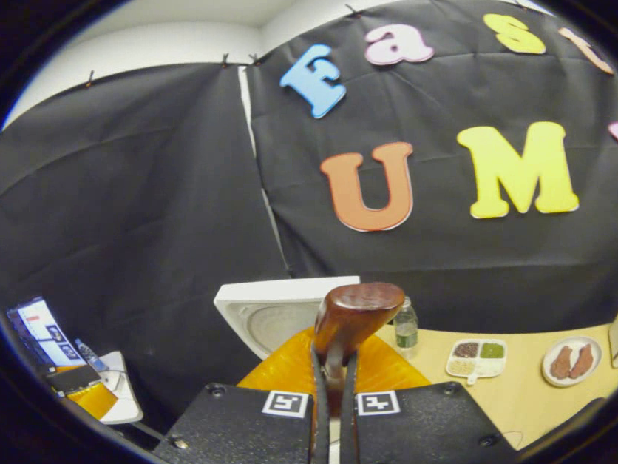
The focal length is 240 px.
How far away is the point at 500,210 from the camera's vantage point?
1.722ft

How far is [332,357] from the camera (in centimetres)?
9.6

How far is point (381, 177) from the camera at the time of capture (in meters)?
0.73

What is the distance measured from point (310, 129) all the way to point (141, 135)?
793 mm

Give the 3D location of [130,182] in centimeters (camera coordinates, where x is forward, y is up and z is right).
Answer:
(79.8, 24.4, -78.7)

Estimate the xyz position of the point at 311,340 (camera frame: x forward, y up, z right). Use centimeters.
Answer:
(12.2, -6.9, 0.0)

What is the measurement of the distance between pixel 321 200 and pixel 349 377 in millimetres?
822

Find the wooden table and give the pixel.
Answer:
[518,399]

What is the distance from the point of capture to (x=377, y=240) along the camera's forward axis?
787 millimetres

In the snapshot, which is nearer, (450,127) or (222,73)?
(450,127)

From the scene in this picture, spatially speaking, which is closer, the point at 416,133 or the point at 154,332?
the point at 416,133

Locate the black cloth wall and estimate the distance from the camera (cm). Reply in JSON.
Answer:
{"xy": [148, 185], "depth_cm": 86.7}

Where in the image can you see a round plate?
(571, 361)

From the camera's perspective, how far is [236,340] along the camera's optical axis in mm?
1006

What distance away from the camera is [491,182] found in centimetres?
53.1

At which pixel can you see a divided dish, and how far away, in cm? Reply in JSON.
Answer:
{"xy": [476, 357], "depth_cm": 42.4}

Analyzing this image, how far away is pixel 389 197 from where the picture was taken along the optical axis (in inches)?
28.67

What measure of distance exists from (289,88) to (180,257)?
95.5 cm

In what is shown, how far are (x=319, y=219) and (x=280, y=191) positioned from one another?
224 mm

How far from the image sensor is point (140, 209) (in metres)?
0.84

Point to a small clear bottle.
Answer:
[405, 325]

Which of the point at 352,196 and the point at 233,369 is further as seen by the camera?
the point at 233,369
